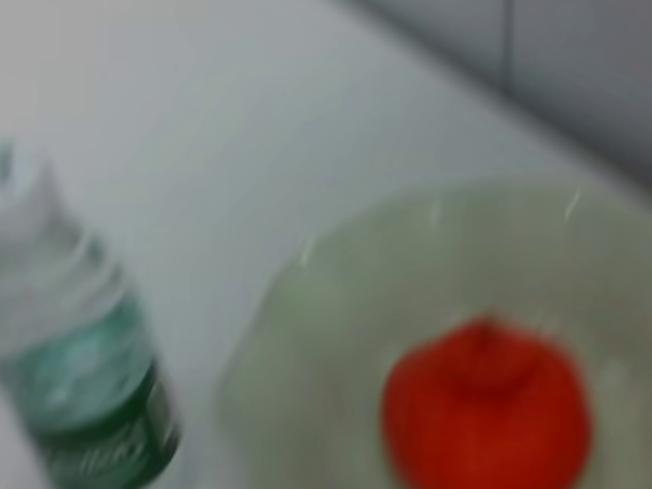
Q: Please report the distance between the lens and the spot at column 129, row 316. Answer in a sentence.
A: Relative to the camera, the spot at column 129, row 316 sits at a depth of 15.0 in.
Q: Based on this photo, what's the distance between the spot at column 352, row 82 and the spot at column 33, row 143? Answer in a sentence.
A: Measured in 3D, the distance from the spot at column 352, row 82 to the spot at column 33, row 143 is 7.8 in.
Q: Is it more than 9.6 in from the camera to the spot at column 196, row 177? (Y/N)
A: Y.
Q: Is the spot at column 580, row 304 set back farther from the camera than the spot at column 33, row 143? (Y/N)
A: N.
